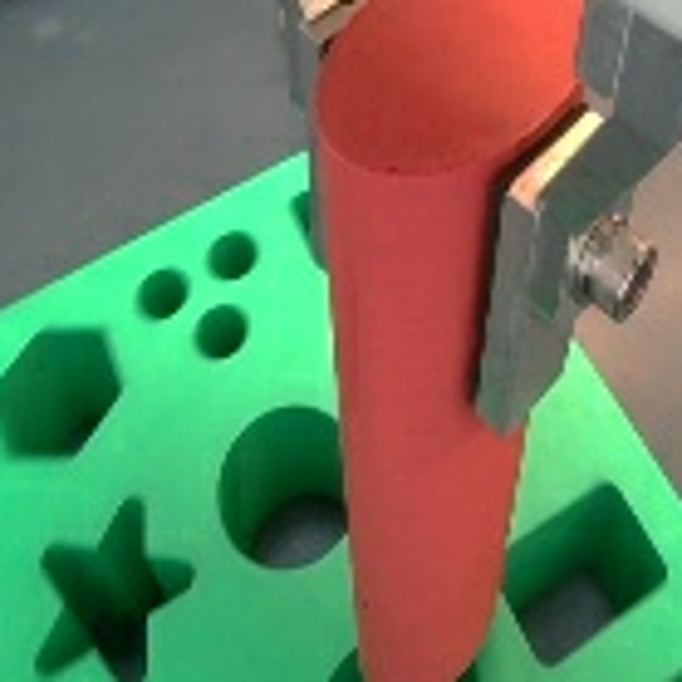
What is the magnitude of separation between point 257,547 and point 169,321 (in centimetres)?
7.9

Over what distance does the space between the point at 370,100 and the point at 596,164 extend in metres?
0.036

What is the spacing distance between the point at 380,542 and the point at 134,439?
148 millimetres

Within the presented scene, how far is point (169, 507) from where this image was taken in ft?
0.913

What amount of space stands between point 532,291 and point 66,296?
0.261m

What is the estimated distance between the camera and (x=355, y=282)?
0.132 m

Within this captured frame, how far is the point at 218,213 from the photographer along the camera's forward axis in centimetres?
34.9

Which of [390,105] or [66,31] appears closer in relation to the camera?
[390,105]

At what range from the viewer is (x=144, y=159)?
447 mm

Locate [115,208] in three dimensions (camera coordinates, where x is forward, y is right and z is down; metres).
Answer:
(0.430, -0.121, -0.052)

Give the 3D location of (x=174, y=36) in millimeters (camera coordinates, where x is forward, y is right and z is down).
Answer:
(500, -103, -140)

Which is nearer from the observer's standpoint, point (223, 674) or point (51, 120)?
point (223, 674)

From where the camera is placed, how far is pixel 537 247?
111mm

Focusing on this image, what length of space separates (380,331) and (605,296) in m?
0.040

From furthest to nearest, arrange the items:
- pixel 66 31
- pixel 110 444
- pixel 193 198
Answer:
pixel 66 31, pixel 193 198, pixel 110 444

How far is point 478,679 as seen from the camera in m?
0.237

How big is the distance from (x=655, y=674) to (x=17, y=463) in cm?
23.5

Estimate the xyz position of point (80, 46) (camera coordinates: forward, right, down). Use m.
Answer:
(0.504, -0.161, -0.136)

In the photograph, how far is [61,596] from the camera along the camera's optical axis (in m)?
0.276

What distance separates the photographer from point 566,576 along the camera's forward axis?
298mm

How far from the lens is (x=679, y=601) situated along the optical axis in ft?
0.797

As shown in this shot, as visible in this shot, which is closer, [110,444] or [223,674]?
[223,674]

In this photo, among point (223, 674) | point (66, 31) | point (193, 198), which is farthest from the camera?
point (66, 31)
